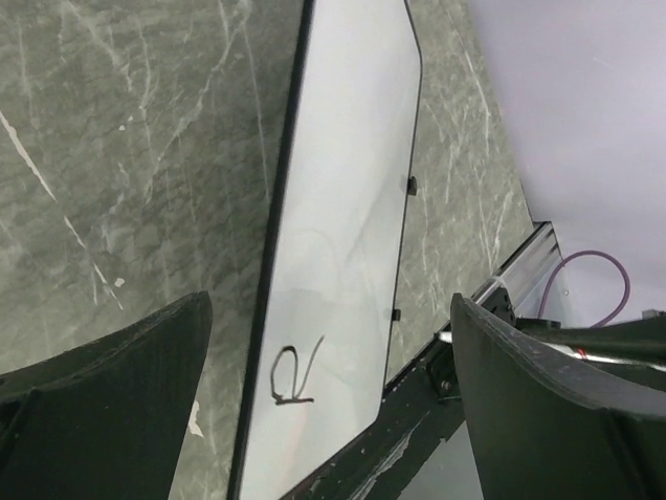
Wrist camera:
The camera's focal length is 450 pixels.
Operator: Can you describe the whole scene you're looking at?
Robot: A white board with dark edging lies on a grey-green surface with pale, marble-like streaks, and there are a few dark pen strokes near one end of it. Two dark gripper fingers reach in from the lower corners. On the right are a metal rail, a thin purple loop of cable or tubing and a pale, plain surface.
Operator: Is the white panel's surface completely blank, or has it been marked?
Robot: Marked with dark strokes
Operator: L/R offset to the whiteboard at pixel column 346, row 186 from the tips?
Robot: right: 3 millimeters
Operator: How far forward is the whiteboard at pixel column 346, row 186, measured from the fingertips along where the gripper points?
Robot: 153 millimeters
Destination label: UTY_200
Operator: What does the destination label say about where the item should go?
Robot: The destination label says UTY_200.
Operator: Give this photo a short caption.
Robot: Marked whiteboard on a grey marbled surface
